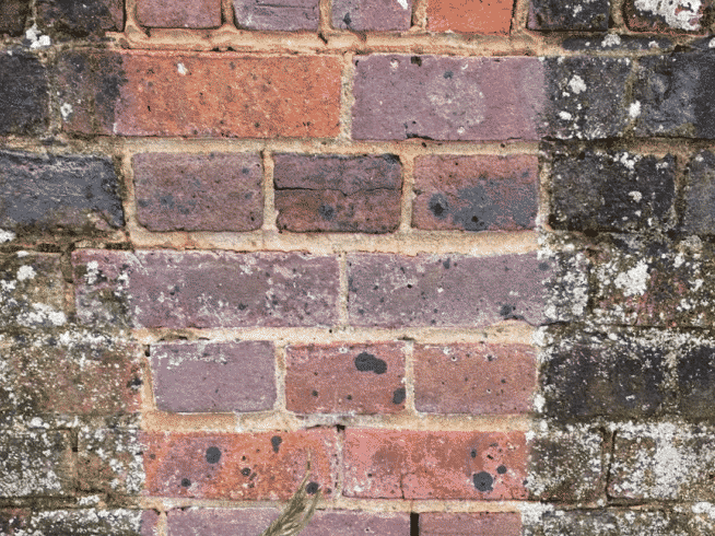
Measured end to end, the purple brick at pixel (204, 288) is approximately 0.218 metres.
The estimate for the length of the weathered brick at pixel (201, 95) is 0.219 metres.
